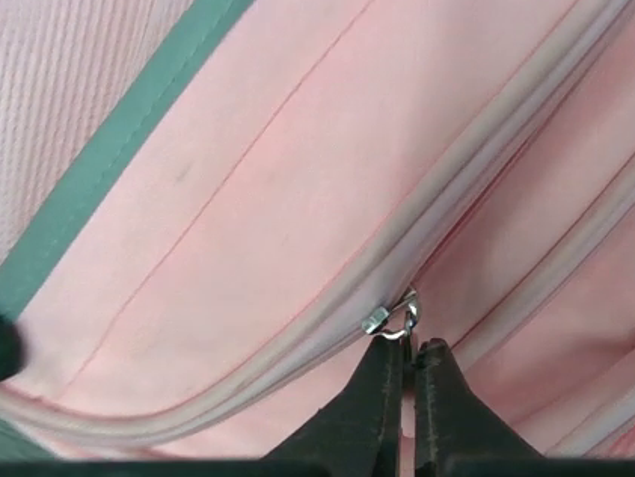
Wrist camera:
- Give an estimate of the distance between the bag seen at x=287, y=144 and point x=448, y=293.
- About 4.5cm
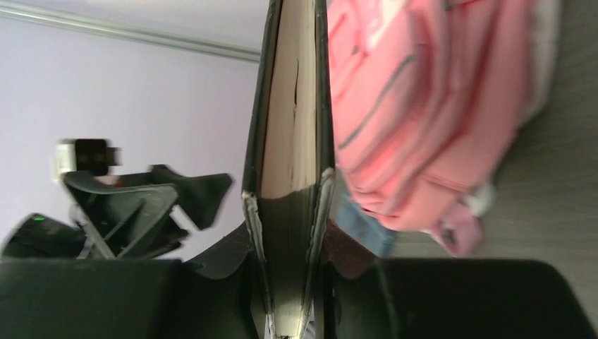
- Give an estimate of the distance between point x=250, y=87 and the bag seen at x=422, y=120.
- About 63.5cm
